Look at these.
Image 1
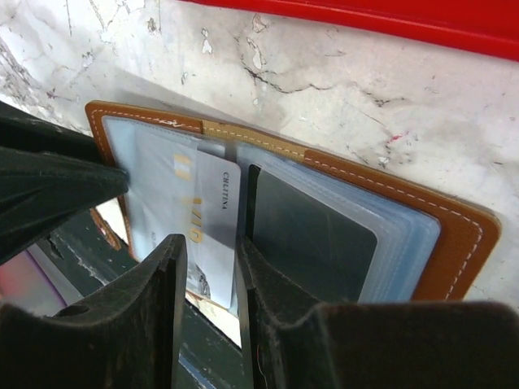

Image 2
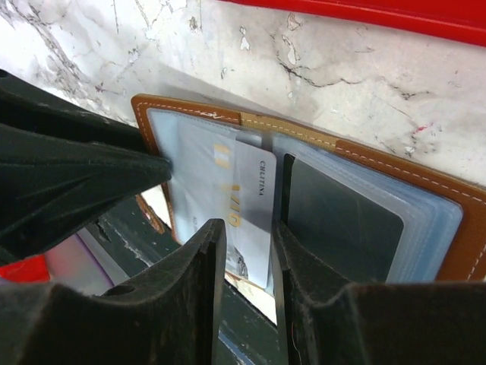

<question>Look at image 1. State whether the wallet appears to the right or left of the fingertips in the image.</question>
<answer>right</answer>
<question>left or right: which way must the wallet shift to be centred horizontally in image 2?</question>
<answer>left</answer>
